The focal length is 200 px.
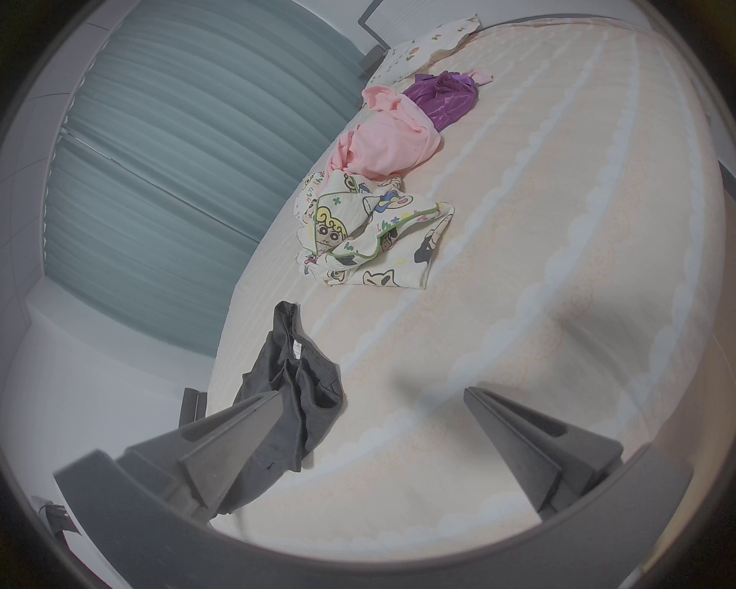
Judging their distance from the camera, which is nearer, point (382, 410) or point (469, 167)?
point (382, 410)

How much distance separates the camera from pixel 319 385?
18.5cm

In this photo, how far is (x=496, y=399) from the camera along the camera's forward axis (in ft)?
0.224

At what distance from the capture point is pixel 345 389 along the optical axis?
17.0 centimetres

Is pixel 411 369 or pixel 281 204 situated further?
pixel 281 204

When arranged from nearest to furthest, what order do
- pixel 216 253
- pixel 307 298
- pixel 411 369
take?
pixel 411 369
pixel 307 298
pixel 216 253

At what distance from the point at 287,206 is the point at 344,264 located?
3.193ft

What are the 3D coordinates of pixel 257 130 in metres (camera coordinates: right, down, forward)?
(-0.764, -1.149, 1.028)

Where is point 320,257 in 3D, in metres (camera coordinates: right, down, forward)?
(-0.057, -0.047, 0.240)

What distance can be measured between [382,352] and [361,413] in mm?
53

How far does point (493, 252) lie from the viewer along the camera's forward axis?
123 millimetres

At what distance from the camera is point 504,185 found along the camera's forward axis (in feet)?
0.437

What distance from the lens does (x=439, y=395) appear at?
11.1cm

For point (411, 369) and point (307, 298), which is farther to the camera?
point (307, 298)

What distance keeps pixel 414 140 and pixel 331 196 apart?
139 mm

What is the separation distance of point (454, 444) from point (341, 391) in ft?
0.358

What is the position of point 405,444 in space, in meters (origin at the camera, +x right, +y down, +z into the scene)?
(0.026, 0.098, 0.111)

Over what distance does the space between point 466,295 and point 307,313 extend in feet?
0.730

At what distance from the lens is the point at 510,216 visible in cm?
12.2

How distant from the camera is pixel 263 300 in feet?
1.648

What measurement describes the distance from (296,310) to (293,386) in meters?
0.130

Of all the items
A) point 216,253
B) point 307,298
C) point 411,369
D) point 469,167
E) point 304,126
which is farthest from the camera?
point 216,253

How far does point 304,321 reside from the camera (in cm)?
27.9
